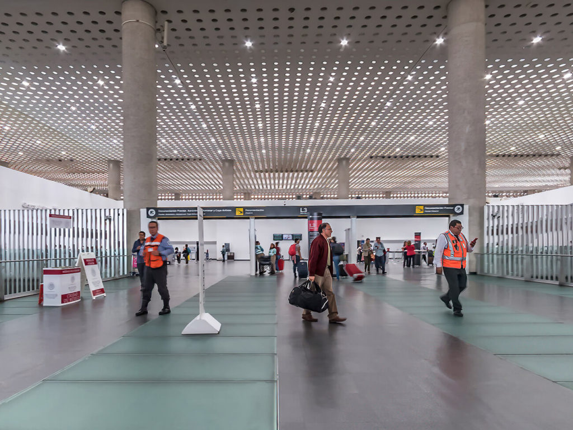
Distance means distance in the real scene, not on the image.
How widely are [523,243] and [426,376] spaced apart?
12.3 meters

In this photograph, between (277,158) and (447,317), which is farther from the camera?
(277,158)

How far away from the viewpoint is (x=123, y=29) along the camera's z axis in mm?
14680

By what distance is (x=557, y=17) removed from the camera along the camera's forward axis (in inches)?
624

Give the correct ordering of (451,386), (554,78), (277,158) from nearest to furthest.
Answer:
1. (451,386)
2. (554,78)
3. (277,158)

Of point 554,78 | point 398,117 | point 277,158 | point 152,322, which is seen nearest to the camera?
point 152,322

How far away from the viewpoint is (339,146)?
33906mm

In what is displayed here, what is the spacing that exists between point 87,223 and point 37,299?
219 inches

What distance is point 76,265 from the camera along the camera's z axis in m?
9.64

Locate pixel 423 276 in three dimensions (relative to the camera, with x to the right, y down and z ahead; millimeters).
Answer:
(5506, 2466, 15570)

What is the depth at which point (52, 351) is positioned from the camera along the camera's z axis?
4.77 meters

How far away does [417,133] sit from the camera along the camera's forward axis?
30516 mm

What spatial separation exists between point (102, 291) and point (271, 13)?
12227mm

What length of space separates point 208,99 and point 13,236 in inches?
589

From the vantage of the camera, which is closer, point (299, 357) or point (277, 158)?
point (299, 357)

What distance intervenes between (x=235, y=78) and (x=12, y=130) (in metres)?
18.6

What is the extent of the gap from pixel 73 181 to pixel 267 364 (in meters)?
53.5

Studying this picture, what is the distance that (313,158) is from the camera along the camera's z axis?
38531 millimetres

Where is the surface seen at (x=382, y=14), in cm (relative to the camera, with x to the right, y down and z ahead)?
(388, -810, 1562)

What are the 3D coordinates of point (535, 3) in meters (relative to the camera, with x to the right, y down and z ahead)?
(9.57, -8.15, 14.88)

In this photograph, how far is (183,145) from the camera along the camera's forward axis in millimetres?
32844

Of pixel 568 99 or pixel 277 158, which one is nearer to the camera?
pixel 568 99

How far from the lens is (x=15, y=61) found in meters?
18.5
